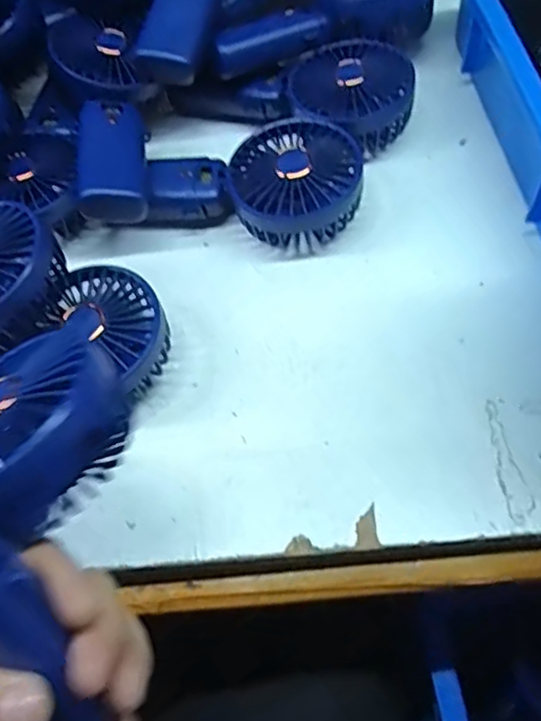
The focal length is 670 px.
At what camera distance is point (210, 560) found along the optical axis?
356 mm

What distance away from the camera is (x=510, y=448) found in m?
0.377

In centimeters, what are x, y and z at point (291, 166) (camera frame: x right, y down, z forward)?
(1.4, -12.5, 42.7)

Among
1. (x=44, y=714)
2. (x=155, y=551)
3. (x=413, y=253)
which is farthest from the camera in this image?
(x=413, y=253)

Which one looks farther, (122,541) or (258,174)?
(258,174)

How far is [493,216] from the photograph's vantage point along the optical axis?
461mm

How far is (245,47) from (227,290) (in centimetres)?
17.5

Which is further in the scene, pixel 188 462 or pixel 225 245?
pixel 225 245

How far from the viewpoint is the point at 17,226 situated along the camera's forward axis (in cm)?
36.5

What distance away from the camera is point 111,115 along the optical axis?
17.44 inches

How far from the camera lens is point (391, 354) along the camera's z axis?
41.2 cm

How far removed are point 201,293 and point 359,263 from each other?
0.107 m

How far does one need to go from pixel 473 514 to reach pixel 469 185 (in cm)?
23.6

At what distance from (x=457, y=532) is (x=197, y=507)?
0.456ft

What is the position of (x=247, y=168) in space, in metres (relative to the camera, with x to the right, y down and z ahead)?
(-0.015, -0.127, 0.440)

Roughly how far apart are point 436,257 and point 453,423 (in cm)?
11.9

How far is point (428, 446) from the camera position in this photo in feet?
1.249

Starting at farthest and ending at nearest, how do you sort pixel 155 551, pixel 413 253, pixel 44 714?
pixel 413 253
pixel 155 551
pixel 44 714

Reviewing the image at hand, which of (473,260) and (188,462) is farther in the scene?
(473,260)

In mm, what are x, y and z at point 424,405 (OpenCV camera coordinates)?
(89, 26, 393)

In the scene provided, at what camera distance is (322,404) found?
39.7cm

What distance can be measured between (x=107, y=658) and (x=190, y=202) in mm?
299

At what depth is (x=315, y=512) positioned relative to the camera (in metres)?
0.366
